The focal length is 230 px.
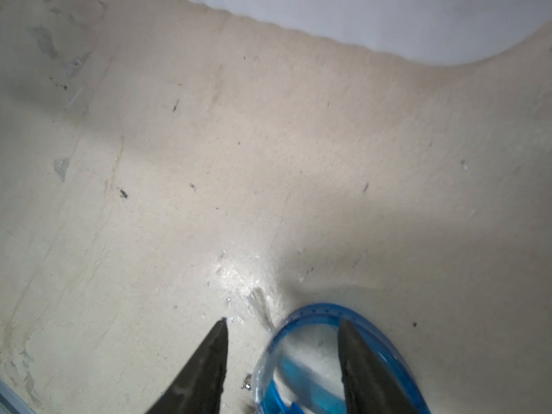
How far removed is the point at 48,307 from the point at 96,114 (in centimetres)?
14.3

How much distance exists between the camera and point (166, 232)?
15.2 centimetres

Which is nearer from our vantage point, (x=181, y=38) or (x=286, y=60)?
(x=286, y=60)

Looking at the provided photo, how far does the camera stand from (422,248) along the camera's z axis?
0.109 metres

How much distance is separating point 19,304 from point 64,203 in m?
0.091

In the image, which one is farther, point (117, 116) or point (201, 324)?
point (117, 116)

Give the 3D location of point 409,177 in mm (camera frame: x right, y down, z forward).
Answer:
(65, -13, 111)

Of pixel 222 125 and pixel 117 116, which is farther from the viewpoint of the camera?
pixel 117 116

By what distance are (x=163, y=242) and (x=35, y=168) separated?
133mm

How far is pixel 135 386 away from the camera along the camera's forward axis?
0.160 metres

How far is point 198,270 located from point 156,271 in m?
0.032

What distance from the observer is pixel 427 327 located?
0.109 metres

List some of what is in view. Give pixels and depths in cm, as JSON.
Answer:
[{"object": "blue-strap watch", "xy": [318, 308], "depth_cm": 12.3}]

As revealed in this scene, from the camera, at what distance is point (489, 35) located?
10.1cm

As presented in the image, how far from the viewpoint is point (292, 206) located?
12.8 centimetres

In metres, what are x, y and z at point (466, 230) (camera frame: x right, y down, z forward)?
(0.087, 0.010, 0.104)

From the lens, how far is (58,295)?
0.182m

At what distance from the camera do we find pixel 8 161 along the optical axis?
0.654ft
